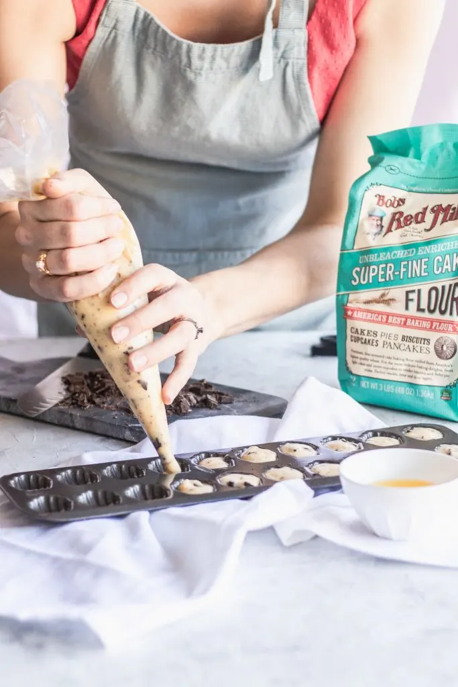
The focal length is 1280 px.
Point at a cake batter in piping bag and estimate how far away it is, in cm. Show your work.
Position in the image: (117, 354)
Endpoints: (121, 212), (167, 472)
Size in the image = √((167 − 121)² + (472 − 212)²) = 264 px
True size ≈ 20.1 cm
Depth = focal length × true size ÷ size in the image = 1280 × 20.1 ÷ 264 = 97.5 cm
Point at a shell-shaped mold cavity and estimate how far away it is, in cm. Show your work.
Position in the image: (51, 504)
Endpoints: (27, 504), (74, 504)
Size in the image = 74 − 27 = 47 px
True size ≈ 3.3 cm
Depth = focal length × true size ÷ size in the image = 1280 × 3.3 ÷ 47 = 89.9 cm
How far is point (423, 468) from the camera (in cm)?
91.9
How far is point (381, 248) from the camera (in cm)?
119.3
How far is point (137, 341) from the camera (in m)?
0.974
